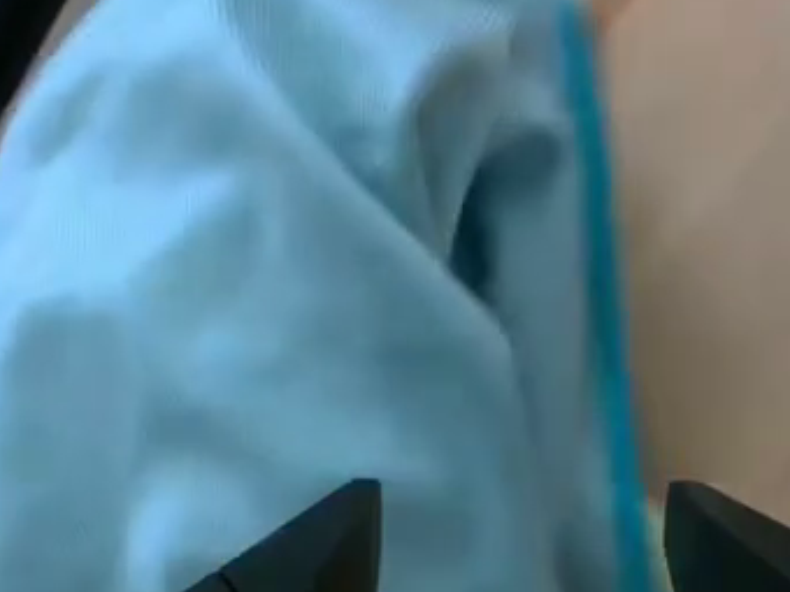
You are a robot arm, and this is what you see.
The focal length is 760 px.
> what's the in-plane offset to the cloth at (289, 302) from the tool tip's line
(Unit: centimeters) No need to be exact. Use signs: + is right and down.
[-4, -2]
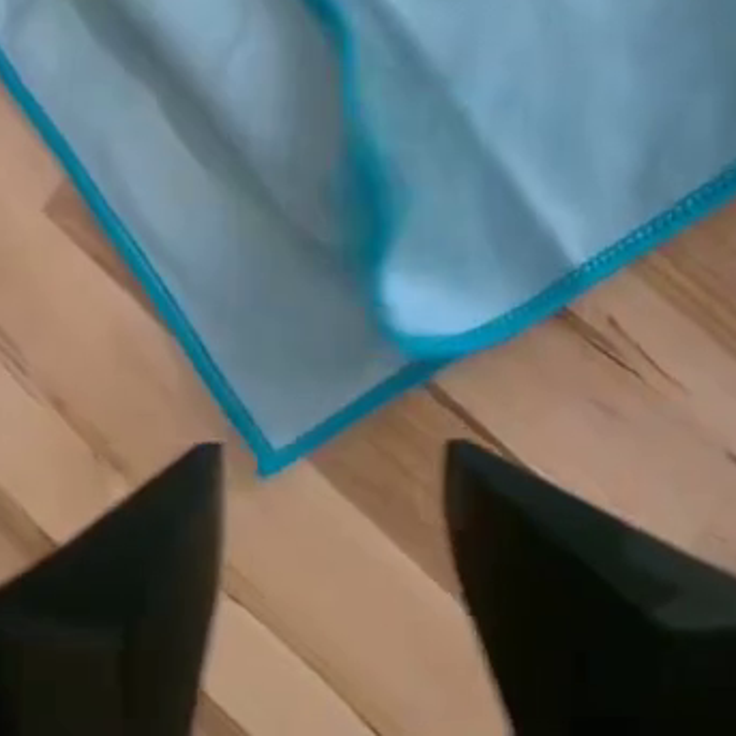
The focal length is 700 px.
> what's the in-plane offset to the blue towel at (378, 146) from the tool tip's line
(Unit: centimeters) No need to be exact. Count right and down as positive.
[2, -4]
